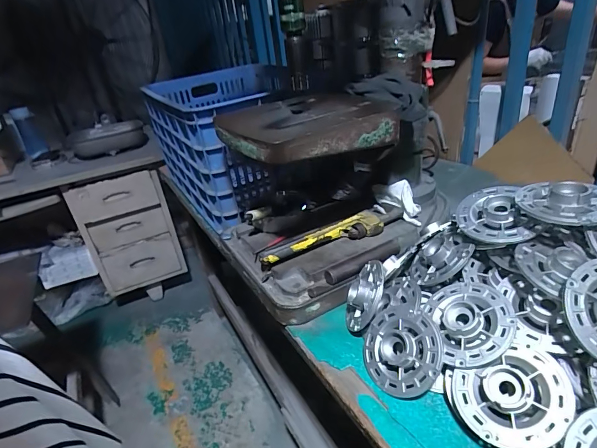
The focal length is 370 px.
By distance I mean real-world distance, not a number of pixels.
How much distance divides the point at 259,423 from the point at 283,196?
813 millimetres

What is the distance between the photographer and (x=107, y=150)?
158.3 centimetres

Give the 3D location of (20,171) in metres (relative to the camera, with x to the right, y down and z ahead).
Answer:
(-1.180, -0.224, 1.572)

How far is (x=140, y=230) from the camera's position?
64.35 inches

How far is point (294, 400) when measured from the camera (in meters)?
1.01

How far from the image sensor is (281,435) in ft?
3.81

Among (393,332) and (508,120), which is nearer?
(393,332)

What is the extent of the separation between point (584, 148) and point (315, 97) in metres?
0.61

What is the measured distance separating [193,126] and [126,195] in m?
0.90

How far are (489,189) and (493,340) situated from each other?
8.81 inches

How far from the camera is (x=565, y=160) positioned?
85.5 cm

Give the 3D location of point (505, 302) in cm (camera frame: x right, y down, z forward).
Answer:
(24.9, 9.4, 44.4)

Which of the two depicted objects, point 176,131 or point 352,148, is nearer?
point 352,148

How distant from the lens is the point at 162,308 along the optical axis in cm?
181.7

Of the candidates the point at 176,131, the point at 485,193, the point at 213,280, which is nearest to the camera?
the point at 485,193

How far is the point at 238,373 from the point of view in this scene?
1404 millimetres

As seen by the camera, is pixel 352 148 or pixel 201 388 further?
pixel 201 388

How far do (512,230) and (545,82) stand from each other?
0.81 metres

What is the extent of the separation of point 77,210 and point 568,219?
5.336 feet

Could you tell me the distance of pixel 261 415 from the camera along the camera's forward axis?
1.24 meters

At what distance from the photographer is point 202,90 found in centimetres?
129.4

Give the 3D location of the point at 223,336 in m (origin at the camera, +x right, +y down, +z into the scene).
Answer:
(-0.313, 0.471, 1.551)

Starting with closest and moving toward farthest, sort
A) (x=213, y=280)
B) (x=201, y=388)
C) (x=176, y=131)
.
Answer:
(x=176, y=131) < (x=201, y=388) < (x=213, y=280)
